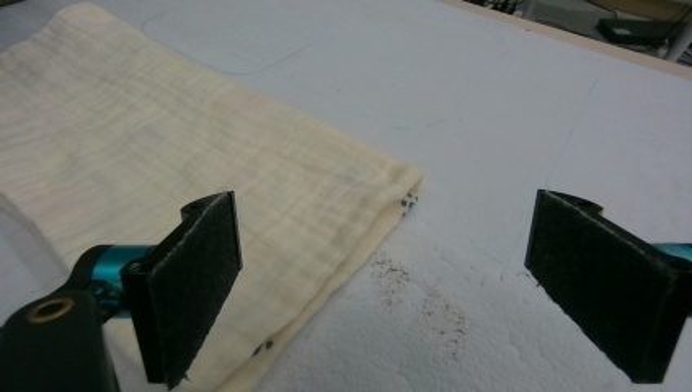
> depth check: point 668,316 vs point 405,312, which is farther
point 405,312
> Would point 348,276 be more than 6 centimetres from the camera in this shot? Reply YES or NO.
YES
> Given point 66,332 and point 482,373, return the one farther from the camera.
point 482,373
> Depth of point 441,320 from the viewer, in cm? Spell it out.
fifteen centimetres
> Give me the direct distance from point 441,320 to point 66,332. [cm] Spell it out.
thirteen centimetres
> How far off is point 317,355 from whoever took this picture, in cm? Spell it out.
fourteen centimetres
